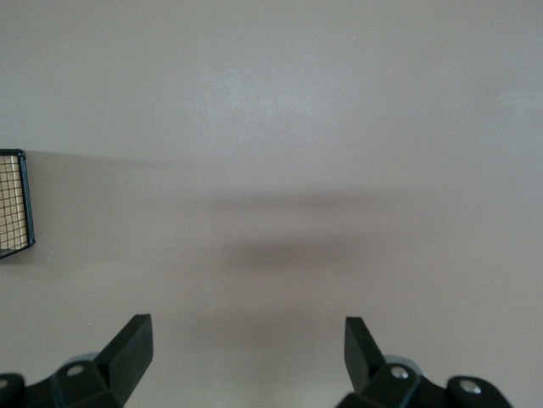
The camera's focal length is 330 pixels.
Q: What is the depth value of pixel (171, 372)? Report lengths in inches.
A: around 23.1 in
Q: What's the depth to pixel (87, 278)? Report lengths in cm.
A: around 55.4 cm
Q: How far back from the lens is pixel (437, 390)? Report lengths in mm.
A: around 103 mm
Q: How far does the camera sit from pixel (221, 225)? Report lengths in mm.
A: around 537 mm
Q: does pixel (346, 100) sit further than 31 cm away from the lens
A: yep
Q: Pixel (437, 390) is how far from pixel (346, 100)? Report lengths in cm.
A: around 45.9 cm
